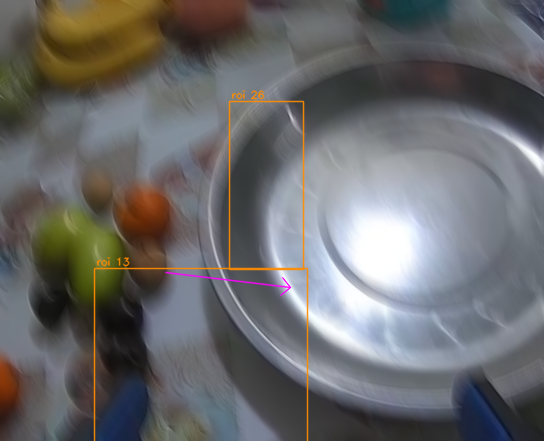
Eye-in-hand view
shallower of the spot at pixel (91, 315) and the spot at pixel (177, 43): the spot at pixel (91, 315)
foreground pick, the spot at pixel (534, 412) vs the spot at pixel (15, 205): the spot at pixel (534, 412)
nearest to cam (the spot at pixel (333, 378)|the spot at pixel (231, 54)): the spot at pixel (333, 378)
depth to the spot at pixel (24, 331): 10 inches
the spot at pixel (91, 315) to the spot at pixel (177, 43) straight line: 12 inches
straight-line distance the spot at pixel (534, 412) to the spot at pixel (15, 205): 17 inches
